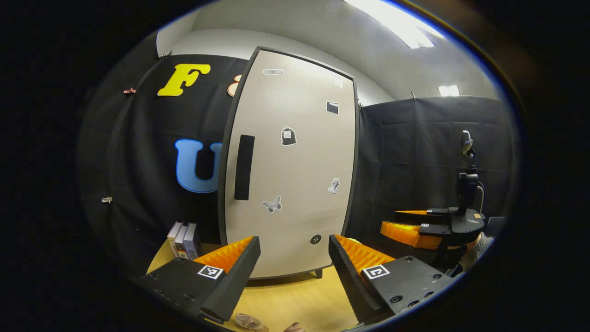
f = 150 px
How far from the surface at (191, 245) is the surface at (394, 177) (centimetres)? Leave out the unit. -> 139.0
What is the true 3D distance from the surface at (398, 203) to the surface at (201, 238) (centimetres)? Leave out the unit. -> 142.3
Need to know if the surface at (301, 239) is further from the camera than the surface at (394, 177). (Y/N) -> N.
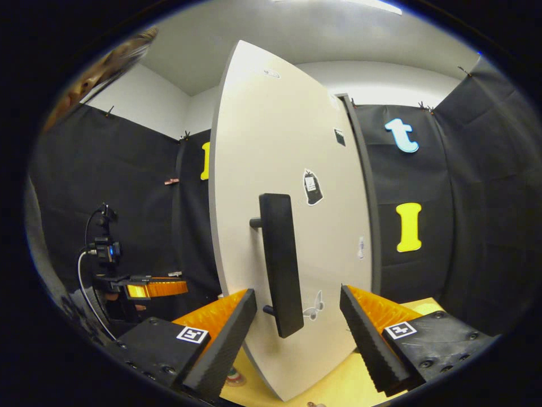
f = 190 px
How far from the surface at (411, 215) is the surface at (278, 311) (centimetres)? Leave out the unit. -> 98.7
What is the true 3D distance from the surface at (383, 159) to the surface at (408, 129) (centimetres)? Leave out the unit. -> 34.7
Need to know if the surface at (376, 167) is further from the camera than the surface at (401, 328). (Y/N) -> Y.
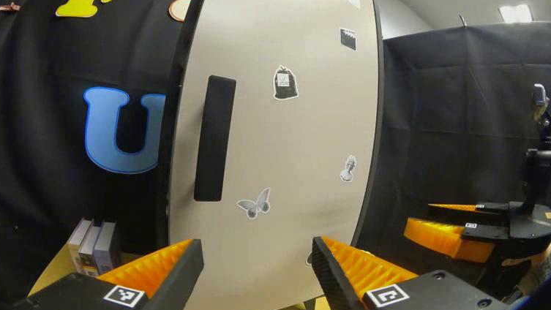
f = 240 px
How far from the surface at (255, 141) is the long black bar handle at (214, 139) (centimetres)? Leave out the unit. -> 5.3
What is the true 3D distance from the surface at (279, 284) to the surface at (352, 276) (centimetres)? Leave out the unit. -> 33.8
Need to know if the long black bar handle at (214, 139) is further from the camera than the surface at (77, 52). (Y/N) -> N.
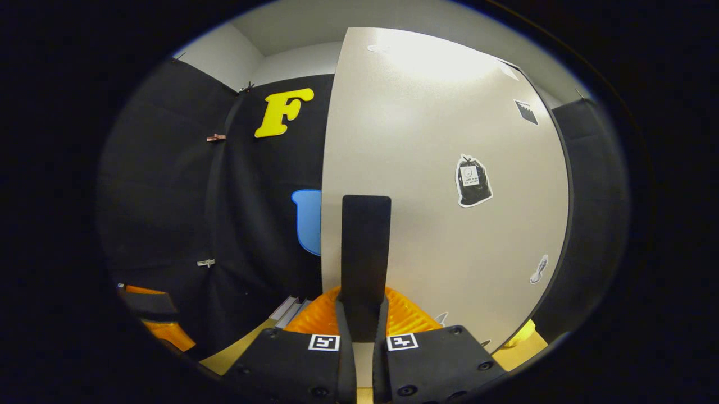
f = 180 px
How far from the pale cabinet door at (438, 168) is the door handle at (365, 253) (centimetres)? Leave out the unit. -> 11.7
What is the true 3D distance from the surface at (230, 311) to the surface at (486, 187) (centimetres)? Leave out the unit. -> 111.7
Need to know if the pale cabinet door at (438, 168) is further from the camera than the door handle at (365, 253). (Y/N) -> Y.
